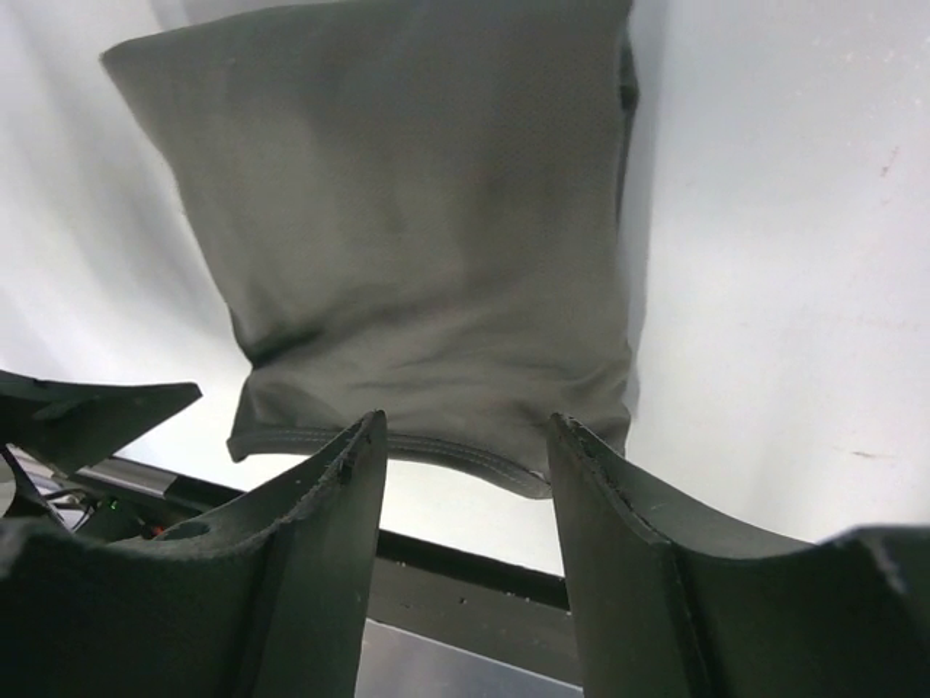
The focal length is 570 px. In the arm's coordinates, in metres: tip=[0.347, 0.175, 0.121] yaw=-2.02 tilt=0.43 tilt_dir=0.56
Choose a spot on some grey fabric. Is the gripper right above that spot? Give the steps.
Grey fabric: at (395, 167)
Where the gripper would land: (525, 312)
Error right in the image ≈ -0.041 m
Error up in the image ≈ 0.046 m
Image right, in the arm's axes = (cos(yaw), sin(yaw)) = (cos(-2.02), sin(-2.02)) = (-0.434, -0.901)
Image up, in the arm's axes = (-sin(yaw), cos(yaw)) = (0.901, -0.434)
Move = error right × image right + error up × image up = -0.041 × (-0.434, -0.901) + 0.046 × (0.901, -0.434) = (0.059, 0.017) m
New position = tip + move = (0.347, 0.175) + (0.059, 0.017) = (0.406, 0.192) m
Length of the move = √(0.059² + 0.017²) = 0.061 m
Lined up (within 0.02 m)? 0.061 ≥ 0.02, so no
